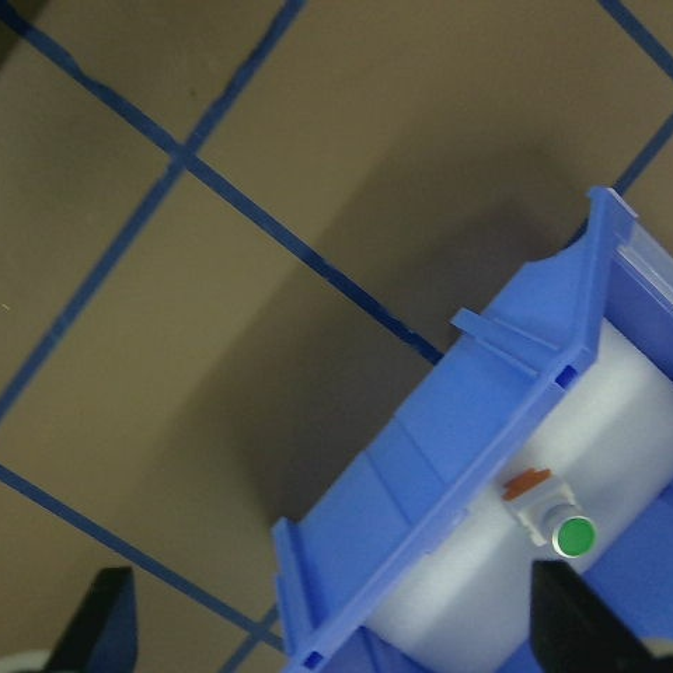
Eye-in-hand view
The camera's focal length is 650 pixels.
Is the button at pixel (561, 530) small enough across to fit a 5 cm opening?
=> yes
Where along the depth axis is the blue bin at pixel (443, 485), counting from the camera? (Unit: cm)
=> In camera coordinates, the blue bin at pixel (443, 485) has a depth of 32.3 cm.
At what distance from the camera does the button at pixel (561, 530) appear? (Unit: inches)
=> The depth of the button at pixel (561, 530) is 16.4 in.
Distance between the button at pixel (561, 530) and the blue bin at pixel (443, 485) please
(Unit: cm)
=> A string stretched from the button at pixel (561, 530) to the blue bin at pixel (443, 485) would measure 14.7 cm.
